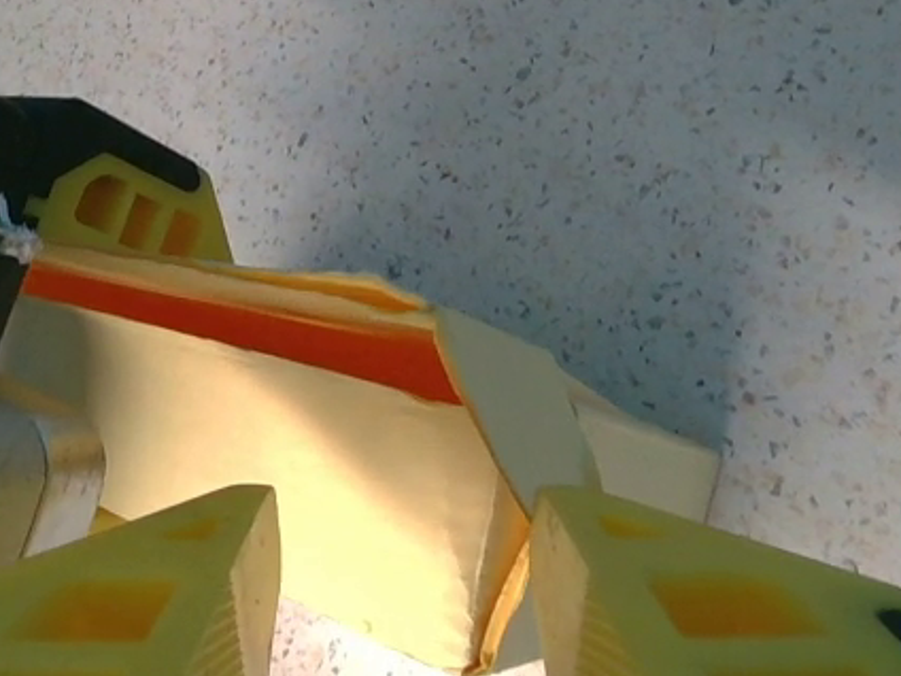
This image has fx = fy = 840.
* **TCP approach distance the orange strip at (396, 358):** 3.7 centimeters
